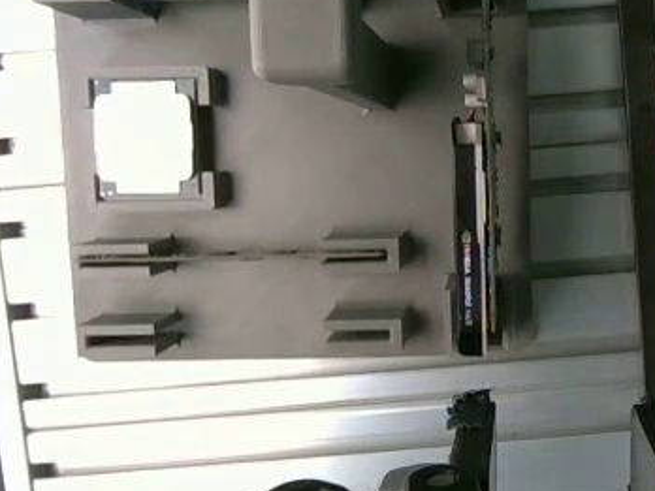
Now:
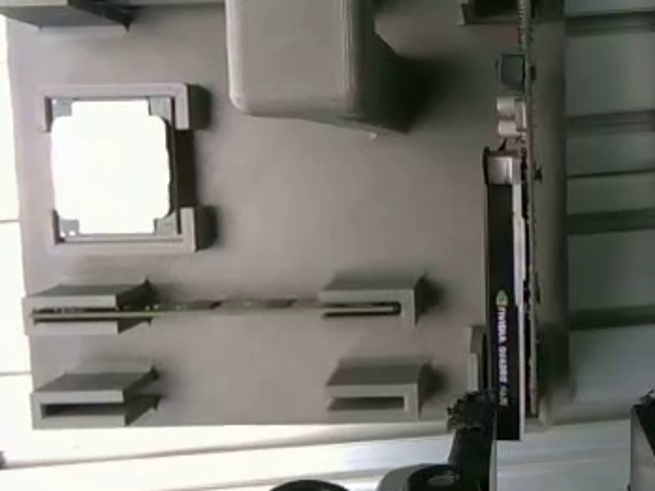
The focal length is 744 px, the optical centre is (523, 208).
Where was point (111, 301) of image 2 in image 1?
[144, 249]
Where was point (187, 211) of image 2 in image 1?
[207, 175]
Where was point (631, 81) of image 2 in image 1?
[587, 66]
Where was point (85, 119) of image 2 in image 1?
[122, 96]
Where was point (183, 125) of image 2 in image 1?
[204, 101]
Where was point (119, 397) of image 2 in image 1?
[151, 331]
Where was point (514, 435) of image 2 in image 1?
[477, 351]
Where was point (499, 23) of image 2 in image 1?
[470, 16]
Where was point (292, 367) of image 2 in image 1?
[296, 309]
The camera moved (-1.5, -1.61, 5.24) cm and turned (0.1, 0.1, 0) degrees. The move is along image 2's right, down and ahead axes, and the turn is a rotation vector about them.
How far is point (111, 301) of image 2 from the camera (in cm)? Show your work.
Same point in image 1: (144, 249)
Lens distortion: small
Corrected for the turn = (144, 249) rotated by (-0.1, -0.1, 0) degrees = (142, 250)
Shift in y = 250 − 301 = -51 px
Pixels from centre = 250 − 208 = 42 px
Depth = (focal length × move down − pixels from centre × move ahead) ÷ shift = (744 × (-1.61) − 42 × 5.24) ÷ (-51) = (-1197.84 − 220.08) ÷ (-51) = -1417.92 ÷ (-51) = 27.8 cm
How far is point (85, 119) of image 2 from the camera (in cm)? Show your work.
Same point in image 1: (122, 96)
Lens distortion: small
Corrected for the turn = (122, 96) rotated by (-0.1, -0.1, 0) degrees = (120, 97)
Shift in x = 120 − 85 = 35 px
Pixels from centre = 120 − 523 = -403 px
Depth = (focal length × move right − pixels from centre × move ahead) ÷ shift = (744 × (-1.5) − (-403) × 5.24) ÷ 35 = (-1116 − (-2111.72)) ÷ 35 = 995.72 ÷ 35 = 28.4 cm
